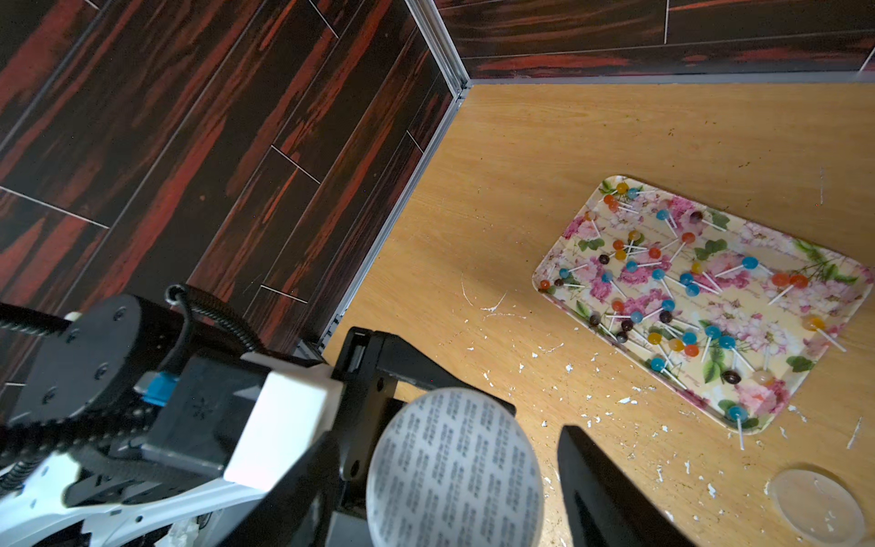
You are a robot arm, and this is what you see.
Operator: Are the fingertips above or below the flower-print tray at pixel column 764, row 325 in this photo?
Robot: below
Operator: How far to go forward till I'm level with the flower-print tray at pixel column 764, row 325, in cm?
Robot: approx. 22.3 cm
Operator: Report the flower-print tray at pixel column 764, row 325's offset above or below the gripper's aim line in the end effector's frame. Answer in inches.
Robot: 4.6 in down
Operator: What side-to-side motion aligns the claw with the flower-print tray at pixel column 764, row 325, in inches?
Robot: 14.2 in to the right
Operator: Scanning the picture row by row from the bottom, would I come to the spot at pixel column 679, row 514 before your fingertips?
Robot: yes
